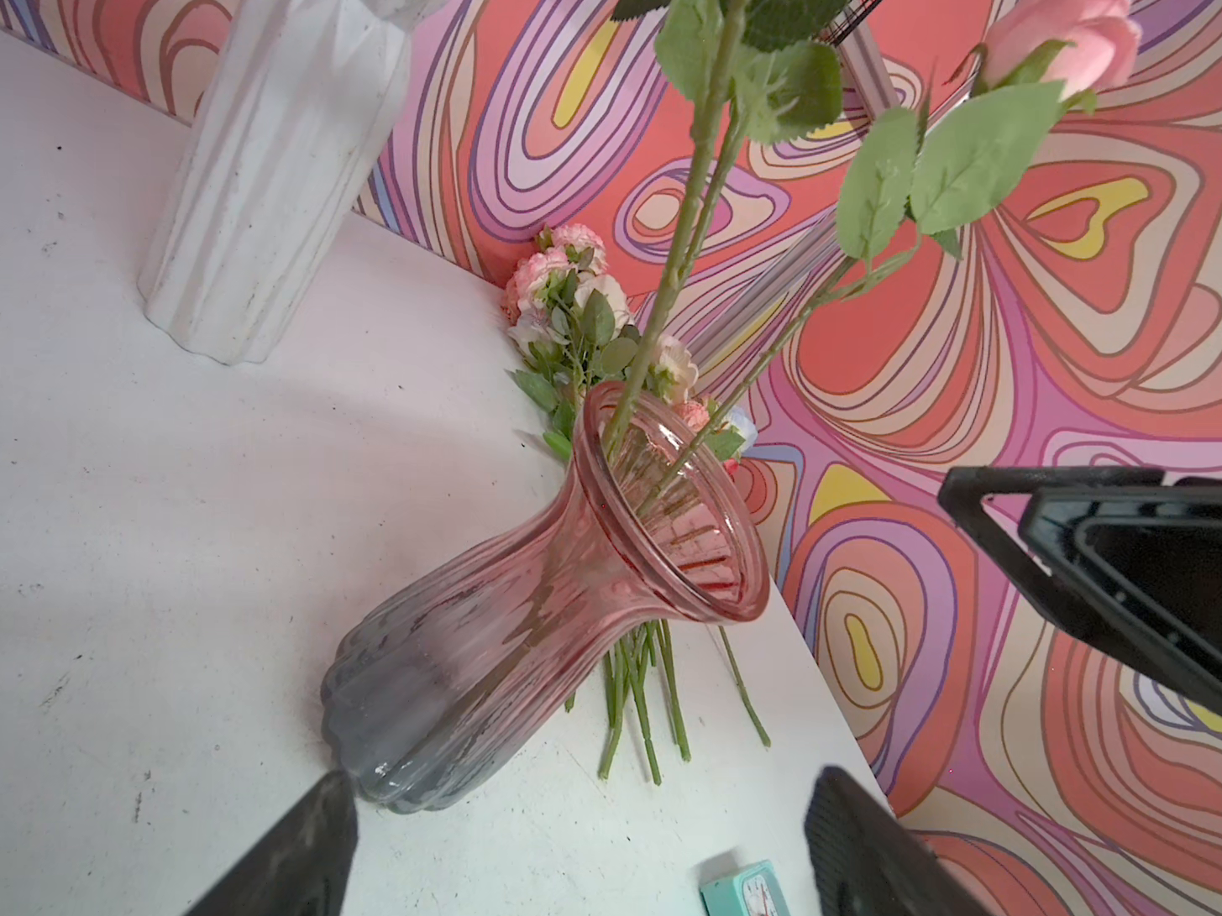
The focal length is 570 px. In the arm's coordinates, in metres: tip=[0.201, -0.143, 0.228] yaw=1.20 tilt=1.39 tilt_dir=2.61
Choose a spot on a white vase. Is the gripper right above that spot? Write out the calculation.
White vase: at (306, 91)
Where the gripper would land: below the image
Offset right in the image ≈ -0.133 m
Offset up in the image ≈ 0.278 m
Image right, in the arm's axes = (cos(yaw), sin(yaw)) = (cos(1.20), sin(1.20)) = (0.362, 0.932)
Image up, in the arm's axes = (-sin(yaw), cos(yaw)) = (-0.932, 0.362)
Move = offset right × image right + offset up × image up = -0.133 × (0.362, 0.932) + 0.278 × (-0.932, 0.362) = (-0.307, -0.023) m
New position = tip + move = (0.201, -0.143) + (-0.307, -0.023) = (-0.106, -0.166) m
Length of the move = √((-0.307)² + (-0.023)²) = 0.308 m
Lined up (within 0.02 m)? 0.308 ≥ 0.02, so no
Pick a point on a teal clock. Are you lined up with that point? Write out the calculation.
Teal clock: at (742, 899)
Where the gripper would land: below the image
Offset right in the image ≈ 0.322 m
Offset up in the image ≈ 0.080 m
Image right, in the arm's axes = (cos(yaw), sin(yaw)) = (cos(1.20), sin(1.20)) = (0.362, 0.932)
Image up, in the arm's axes = (-sin(yaw), cos(yaw)) = (-0.932, 0.362)
Move = offset right × image right + offset up × image up = 0.322 × (0.362, 0.932) + 0.080 × (-0.932, 0.362) = (0.042, 0.329) m
New position = tip + move = (0.201, -0.143) + (0.042, 0.329) = (0.243, 0.186) m
Length of the move = √(0.042² + 0.329²) = 0.332 m
Lined up (within 0.02 m)? 0.332 ≥ 0.02, so no
